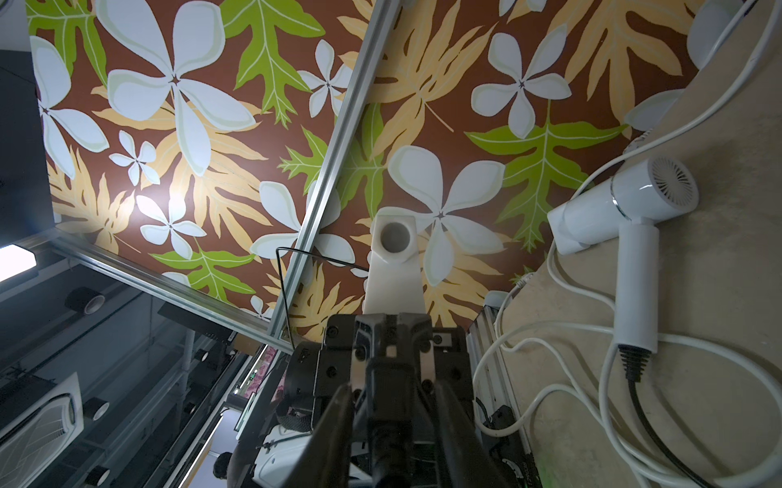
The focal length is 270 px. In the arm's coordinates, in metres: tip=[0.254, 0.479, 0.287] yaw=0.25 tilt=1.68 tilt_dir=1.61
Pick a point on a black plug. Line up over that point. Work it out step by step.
Black plug: at (390, 405)
Where the gripper would land: (390, 399)
Offset right in the image ≈ -0.002 m
Offset up in the image ≈ 0.000 m
Image right, in the arm's axes = (cos(yaw), sin(yaw)) = (cos(0.25), sin(0.25)) = (0.969, 0.247)
Image up, in the arm's axes = (-sin(yaw), cos(yaw)) = (-0.247, 0.969)
Move = offset right × image right + offset up × image up = -0.002 × (0.969, 0.247) + 0.000 × (-0.247, 0.969) = (-0.002, 0.000) m
Goal = tip + move = (0.254, 0.479) + (-0.002, 0.000) = (0.252, 0.479) m
Distance to move = √((-0.002)² + 0.000²) = 0.002 m
Lined up before the move (within 0.02 m)? 0.002 < 0.02, so yes
